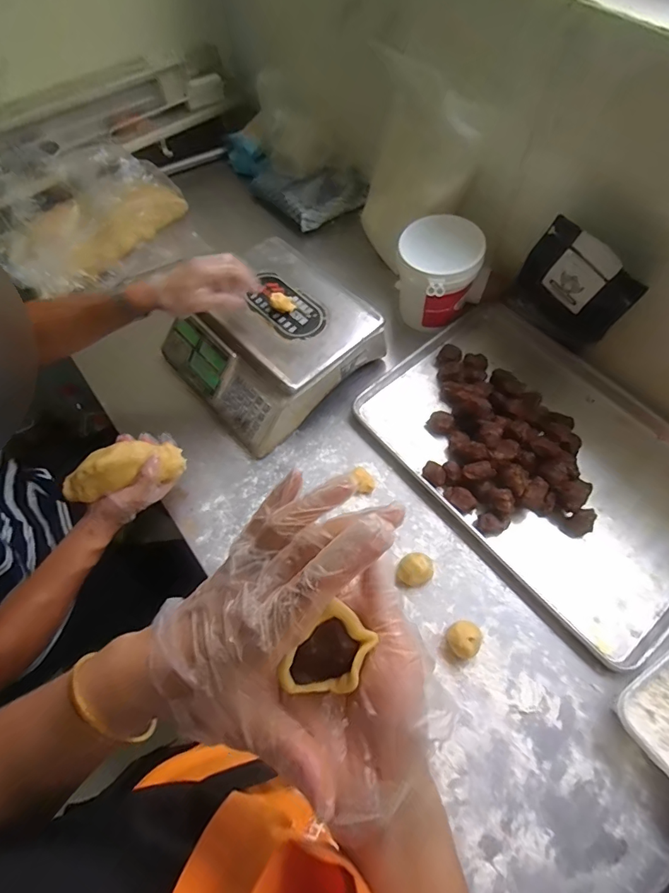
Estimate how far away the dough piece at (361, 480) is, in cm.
79.7
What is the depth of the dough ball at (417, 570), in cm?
71.6
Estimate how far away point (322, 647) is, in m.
0.248
